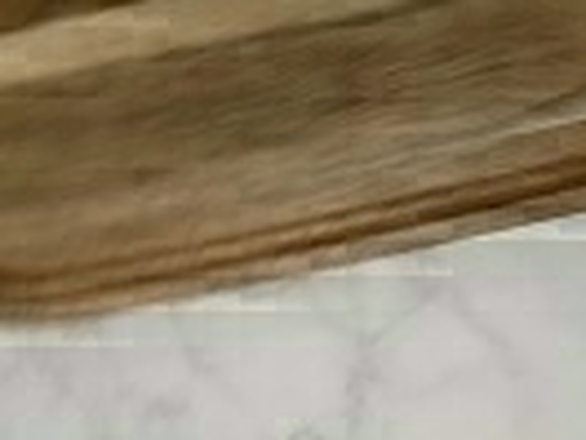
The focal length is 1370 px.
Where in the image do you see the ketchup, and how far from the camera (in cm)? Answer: This photo doesn't show any ketchup.
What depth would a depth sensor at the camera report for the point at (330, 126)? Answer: Approximately 40.1 centimeters.
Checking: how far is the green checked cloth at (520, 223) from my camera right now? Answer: This image doesn't seem to have a green checked cloth in it.
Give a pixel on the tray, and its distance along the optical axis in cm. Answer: (437, 113), 40.1 centimeters
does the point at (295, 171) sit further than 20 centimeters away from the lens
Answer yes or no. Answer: yes
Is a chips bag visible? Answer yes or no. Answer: no
